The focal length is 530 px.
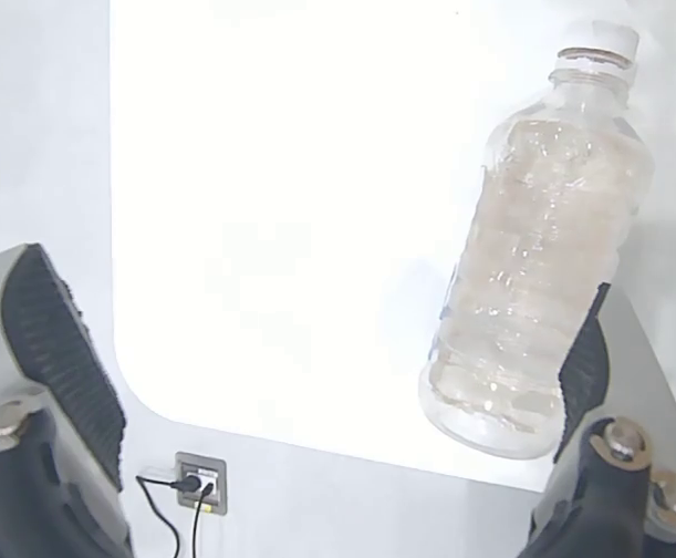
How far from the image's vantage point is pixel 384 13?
0.878ft

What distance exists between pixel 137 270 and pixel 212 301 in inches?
2.24

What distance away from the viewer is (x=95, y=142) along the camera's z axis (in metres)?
1.030

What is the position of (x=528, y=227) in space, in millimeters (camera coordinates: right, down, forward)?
(74, -20, 207)

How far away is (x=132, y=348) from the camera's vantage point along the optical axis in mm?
344

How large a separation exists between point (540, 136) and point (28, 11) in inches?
47.92

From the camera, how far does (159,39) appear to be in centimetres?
30.8

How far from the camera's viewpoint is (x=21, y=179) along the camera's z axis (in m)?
1.097

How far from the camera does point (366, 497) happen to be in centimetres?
96.4

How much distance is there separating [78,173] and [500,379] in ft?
3.461

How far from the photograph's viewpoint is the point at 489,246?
216 millimetres

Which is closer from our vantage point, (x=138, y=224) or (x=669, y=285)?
(x=669, y=285)

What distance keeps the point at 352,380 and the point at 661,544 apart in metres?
0.226

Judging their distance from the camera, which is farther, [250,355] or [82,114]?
[82,114]

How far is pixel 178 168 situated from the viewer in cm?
31.6

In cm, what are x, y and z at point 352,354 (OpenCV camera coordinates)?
(0.8, 4.2, 29.8)

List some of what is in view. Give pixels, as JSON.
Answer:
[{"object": "clear plastic bottle", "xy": [543, 248]}]

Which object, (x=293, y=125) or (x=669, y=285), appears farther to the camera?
(x=293, y=125)
